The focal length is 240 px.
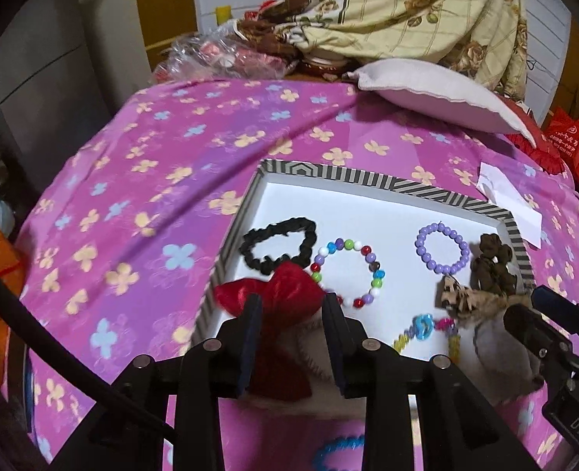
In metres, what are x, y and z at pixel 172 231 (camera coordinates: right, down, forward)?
(-0.132, -0.005, 0.245)

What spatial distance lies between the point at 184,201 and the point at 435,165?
36.6 centimetres

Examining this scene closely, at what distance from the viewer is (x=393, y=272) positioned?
211 millimetres

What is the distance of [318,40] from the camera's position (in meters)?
0.519

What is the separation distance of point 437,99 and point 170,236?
1.485 feet

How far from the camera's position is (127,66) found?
0.882 m

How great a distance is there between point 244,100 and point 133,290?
42.0 centimetres

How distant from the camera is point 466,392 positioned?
0.044 m

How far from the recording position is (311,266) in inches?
8.38

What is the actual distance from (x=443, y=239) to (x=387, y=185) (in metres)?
0.091

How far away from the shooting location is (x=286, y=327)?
172mm

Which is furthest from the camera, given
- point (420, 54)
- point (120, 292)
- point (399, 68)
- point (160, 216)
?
point (420, 54)

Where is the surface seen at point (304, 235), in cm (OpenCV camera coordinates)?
(1.5, 0.0, 23.7)

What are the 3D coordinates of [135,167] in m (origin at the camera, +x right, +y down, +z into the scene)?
(-0.255, -0.114, 0.324)

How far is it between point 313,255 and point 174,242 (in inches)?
5.84

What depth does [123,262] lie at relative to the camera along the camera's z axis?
21.7cm

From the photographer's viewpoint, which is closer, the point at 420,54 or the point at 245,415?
the point at 245,415

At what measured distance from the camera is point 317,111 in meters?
0.382

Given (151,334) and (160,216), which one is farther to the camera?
(160,216)

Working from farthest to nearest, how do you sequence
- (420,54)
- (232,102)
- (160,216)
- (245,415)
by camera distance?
1. (420,54)
2. (232,102)
3. (160,216)
4. (245,415)

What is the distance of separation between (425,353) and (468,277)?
4.04 inches

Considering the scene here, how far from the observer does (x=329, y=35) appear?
51.9 cm

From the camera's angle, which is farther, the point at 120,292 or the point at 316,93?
the point at 316,93
